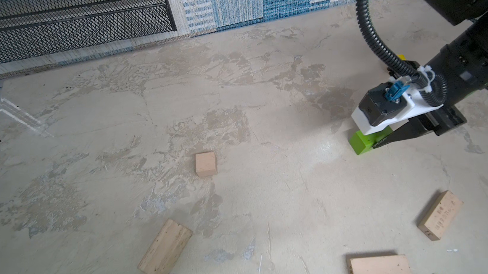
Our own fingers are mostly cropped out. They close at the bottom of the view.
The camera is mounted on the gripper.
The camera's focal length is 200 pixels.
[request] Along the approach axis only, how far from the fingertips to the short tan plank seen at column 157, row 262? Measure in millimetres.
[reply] 97
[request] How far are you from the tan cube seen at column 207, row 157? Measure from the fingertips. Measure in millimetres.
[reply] 237
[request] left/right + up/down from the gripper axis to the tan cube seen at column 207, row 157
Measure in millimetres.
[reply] left 85, down 55
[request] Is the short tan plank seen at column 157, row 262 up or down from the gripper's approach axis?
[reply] down
